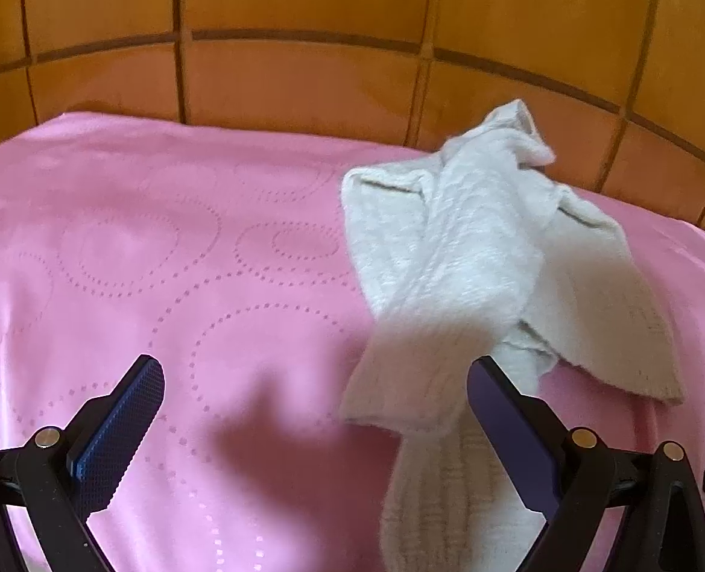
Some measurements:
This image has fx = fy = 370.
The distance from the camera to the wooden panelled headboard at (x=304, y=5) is 41.9 centimetres.
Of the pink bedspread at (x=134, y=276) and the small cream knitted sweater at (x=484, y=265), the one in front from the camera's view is the small cream knitted sweater.
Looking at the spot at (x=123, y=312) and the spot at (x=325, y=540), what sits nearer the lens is the spot at (x=325, y=540).
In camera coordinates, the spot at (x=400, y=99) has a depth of 52.3 centimetres.
